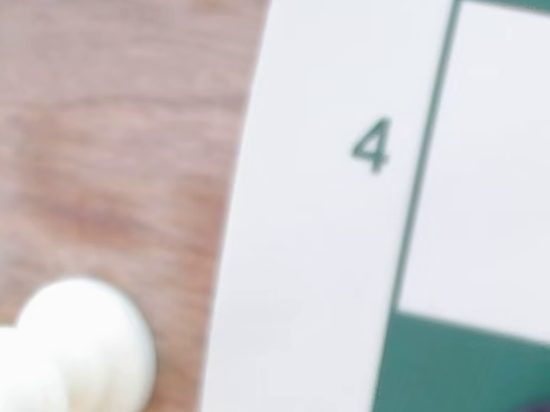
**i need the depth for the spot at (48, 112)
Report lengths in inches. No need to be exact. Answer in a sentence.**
The spot at (48, 112) sits about 6 in away.

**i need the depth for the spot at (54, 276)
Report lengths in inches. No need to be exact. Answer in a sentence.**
The spot at (54, 276) sits about 6 in away.

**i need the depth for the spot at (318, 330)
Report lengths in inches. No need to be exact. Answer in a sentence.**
The spot at (318, 330) sits about 5 in away.

